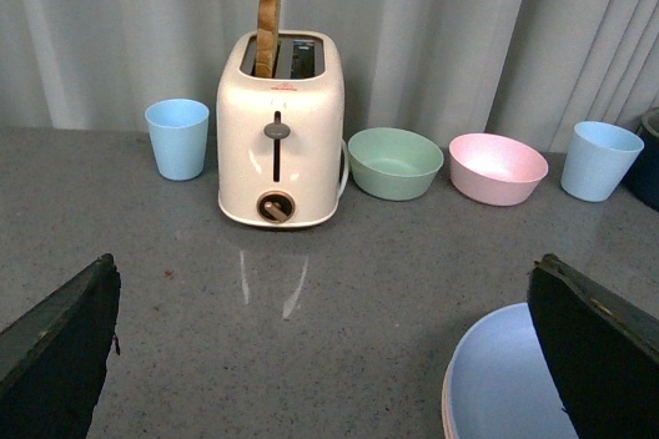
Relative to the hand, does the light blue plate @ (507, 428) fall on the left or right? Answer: right
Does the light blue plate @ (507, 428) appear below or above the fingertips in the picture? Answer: below
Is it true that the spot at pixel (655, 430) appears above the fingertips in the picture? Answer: no
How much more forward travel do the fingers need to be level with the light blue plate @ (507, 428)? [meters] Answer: 0.139
